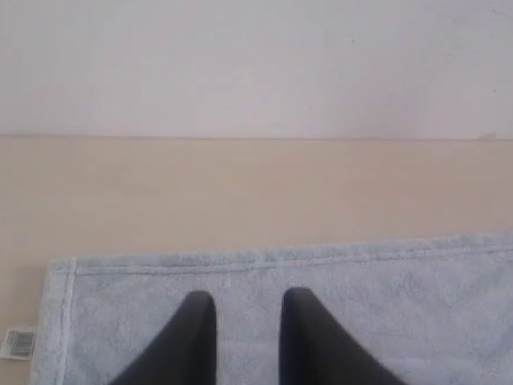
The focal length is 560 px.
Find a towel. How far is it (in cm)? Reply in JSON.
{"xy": [496, 323], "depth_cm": 43.6}
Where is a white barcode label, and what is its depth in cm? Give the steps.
Pixel: (17, 346)
Endpoints: (3, 340), (34, 345)
Span in pixels = sqrt((34 - 3)^2 + (345 - 340)^2) = 31 px
True span: about 2.3 cm
Depth = focal length * true span / span in pixels = 560 * 2.3 / 31 = 41.5 cm
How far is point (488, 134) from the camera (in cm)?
63.2
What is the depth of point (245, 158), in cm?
59.0
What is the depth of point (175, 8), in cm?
51.6
